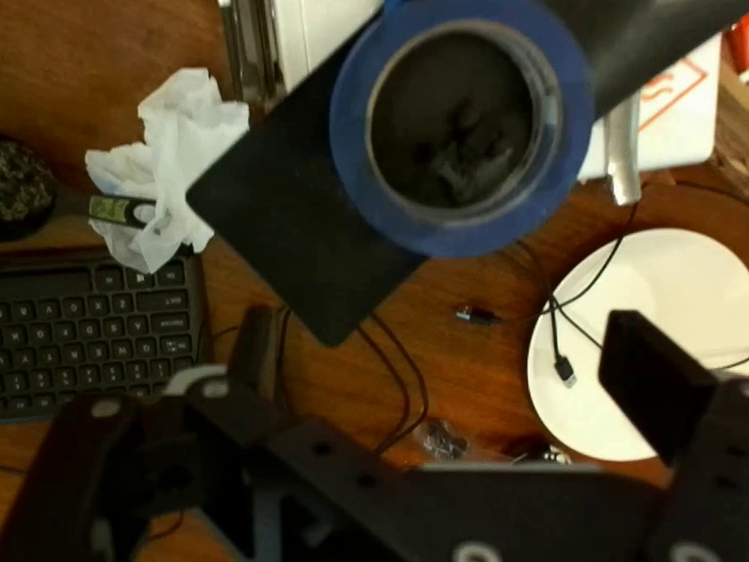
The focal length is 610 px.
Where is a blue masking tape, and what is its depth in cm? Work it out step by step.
Position in the image: (452, 2)
Edges: (329, 119), (593, 119)
Span in pixels = 593 − 329 = 264 px
Actual span ≈ 10.7 cm
Distance from the camera = focal length × actual span ÷ span in pixels = 610 × 10.7 ÷ 264 = 24.7 cm
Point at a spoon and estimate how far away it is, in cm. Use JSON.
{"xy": [126, 211], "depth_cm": 45.2}
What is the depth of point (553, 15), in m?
0.236
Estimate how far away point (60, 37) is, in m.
0.449
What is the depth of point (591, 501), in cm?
8.9
